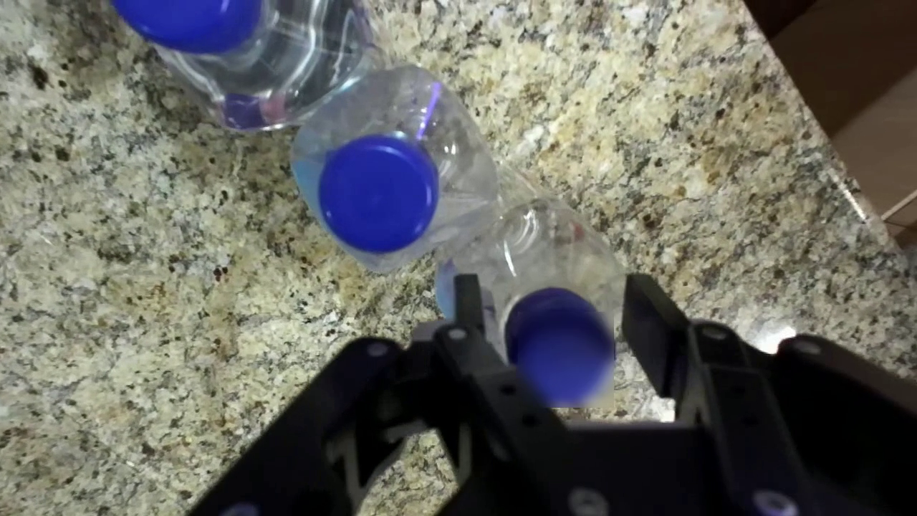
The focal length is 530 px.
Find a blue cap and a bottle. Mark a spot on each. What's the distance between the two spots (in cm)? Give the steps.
Blue cap: at (380, 180), depth ≈ 12.9 cm
Bottle: at (262, 56), depth ≈ 14.4 cm
Gap in the image plane ≈ 5.0 cm
Depth gap = 14.4 − 12.9 = 1.5 cm
Straight-line distance = √(gap in the image plane² + depth gap²) = √(5.0² + 1.5²) = 5.2 cm
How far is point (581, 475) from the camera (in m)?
0.073
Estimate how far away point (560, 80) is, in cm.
29.5
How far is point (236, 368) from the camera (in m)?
0.337
